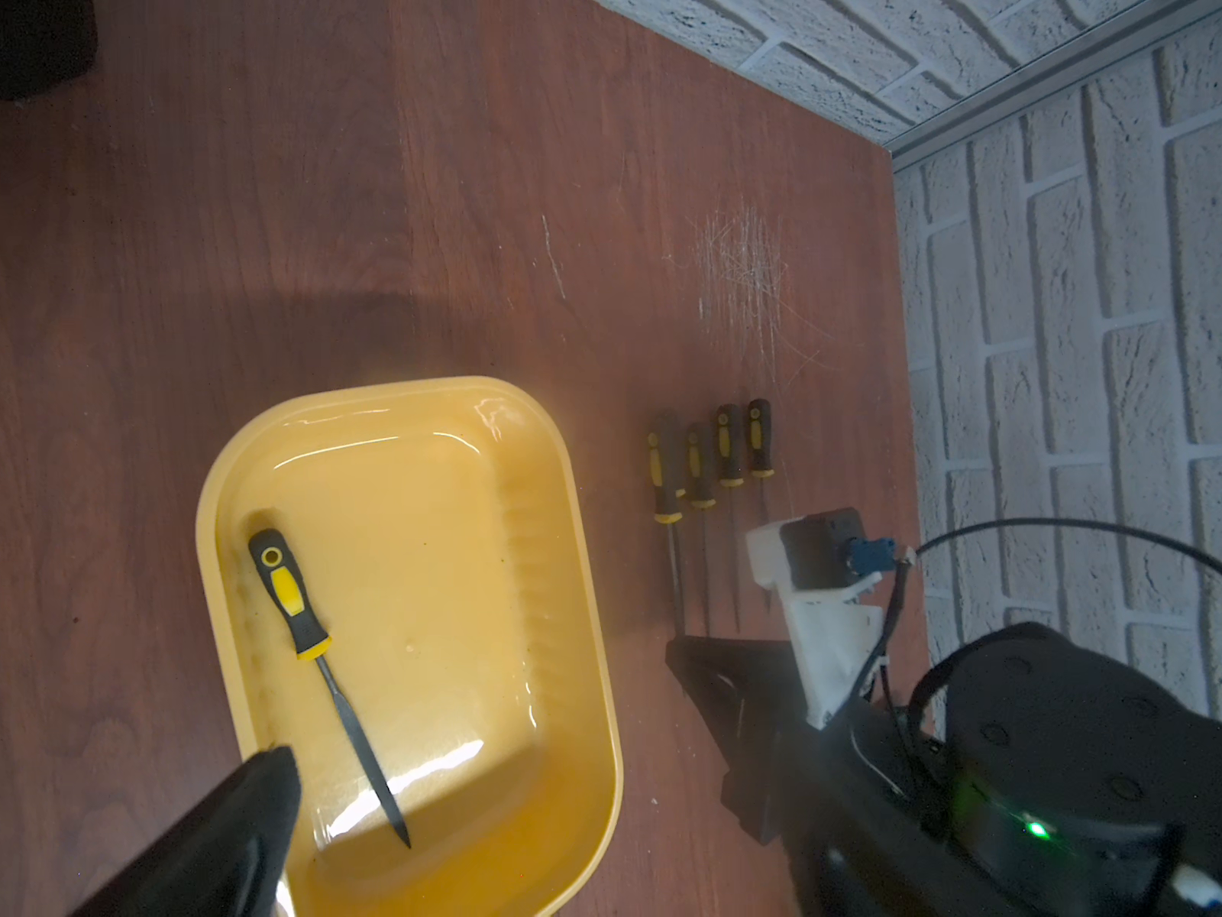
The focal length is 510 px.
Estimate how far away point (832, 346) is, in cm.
52.0
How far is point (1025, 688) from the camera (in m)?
0.167
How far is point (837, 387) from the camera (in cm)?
52.1
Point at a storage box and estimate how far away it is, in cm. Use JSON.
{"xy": [590, 636], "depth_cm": 27.2}
